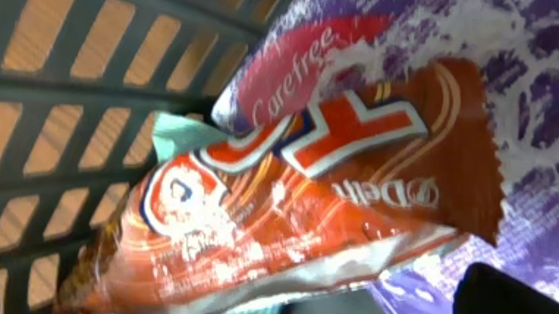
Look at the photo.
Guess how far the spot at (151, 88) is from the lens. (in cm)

16.2 cm

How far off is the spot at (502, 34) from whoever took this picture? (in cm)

13.6 cm

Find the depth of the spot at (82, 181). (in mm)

168 mm

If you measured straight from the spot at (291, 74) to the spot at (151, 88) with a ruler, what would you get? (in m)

0.049 m

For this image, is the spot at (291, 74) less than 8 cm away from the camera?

No

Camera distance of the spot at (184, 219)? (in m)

0.148 m

